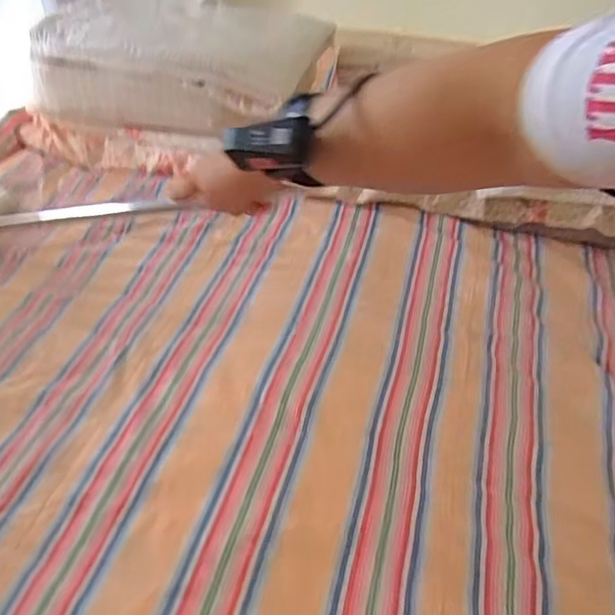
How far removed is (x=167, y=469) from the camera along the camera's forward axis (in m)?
0.555

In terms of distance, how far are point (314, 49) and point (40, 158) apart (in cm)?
64.2

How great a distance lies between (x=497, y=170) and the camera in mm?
363

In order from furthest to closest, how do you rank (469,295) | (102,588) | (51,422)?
1. (469,295)
2. (51,422)
3. (102,588)

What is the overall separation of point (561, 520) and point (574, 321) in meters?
0.327

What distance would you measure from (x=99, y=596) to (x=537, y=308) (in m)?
0.727

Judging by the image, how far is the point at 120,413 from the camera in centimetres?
62.6

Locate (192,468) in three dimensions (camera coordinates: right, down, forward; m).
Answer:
(-0.133, 0.186, 0.563)

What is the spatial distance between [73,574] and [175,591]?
0.348 feet

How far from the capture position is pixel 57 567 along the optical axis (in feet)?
1.522

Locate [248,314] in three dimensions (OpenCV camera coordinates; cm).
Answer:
(-9.7, 1.4, 80.8)

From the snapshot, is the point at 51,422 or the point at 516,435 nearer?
the point at 51,422

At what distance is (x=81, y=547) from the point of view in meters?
0.481

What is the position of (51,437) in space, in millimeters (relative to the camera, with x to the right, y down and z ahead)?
(-319, 161, 586)

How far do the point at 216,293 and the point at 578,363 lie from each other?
536mm

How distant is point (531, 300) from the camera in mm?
864

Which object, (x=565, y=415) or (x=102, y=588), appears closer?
(x=102, y=588)

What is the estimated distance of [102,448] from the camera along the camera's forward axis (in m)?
0.579

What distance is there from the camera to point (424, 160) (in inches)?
14.85

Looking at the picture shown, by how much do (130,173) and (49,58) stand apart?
25.8 centimetres

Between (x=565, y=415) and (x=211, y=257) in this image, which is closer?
(x=565, y=415)

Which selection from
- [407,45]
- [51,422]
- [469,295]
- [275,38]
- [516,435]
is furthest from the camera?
[407,45]

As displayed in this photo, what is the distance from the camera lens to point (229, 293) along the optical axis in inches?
33.16
